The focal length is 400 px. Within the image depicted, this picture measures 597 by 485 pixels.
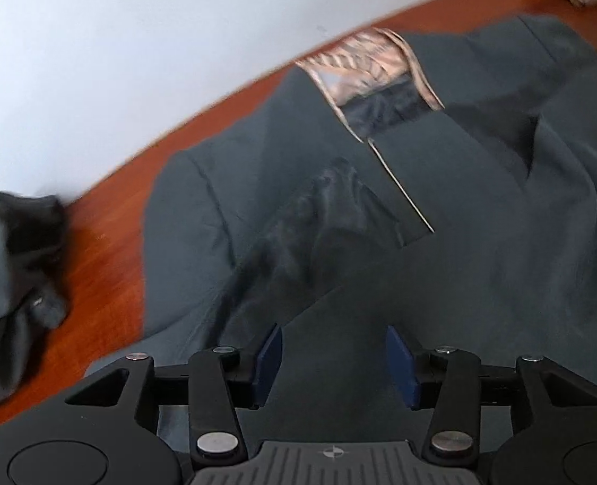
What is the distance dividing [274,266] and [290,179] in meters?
0.07

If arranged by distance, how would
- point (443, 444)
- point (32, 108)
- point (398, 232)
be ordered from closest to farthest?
1. point (443, 444)
2. point (398, 232)
3. point (32, 108)

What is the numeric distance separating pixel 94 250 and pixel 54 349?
4.60 inches

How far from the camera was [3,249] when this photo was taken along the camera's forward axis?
0.27m

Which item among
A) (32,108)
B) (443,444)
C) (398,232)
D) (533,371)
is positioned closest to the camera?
(443,444)

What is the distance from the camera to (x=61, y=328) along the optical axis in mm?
353

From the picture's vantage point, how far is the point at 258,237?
29.2 cm

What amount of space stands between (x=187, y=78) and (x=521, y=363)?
0.44m

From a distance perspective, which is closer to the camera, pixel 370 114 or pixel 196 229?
pixel 196 229

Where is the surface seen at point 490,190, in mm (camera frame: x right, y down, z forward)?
(139, -38, 263)

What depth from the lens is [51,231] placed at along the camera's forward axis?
15.20 inches

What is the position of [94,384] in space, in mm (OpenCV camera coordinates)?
(-51, 35, 84)

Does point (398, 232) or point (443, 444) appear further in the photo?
point (398, 232)

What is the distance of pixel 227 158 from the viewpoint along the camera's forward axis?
31.1 centimetres

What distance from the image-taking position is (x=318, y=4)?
0.43 meters

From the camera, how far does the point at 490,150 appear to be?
0.28 metres

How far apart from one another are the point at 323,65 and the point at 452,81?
0.437 ft

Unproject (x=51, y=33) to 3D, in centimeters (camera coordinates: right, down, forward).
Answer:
(-24.6, -19.8, 28.7)

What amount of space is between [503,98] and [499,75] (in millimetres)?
45

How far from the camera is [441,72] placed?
13.59 inches

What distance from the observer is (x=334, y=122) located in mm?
343

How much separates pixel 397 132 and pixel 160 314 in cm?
24.2

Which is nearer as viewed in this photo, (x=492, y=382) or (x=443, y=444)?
(x=443, y=444)
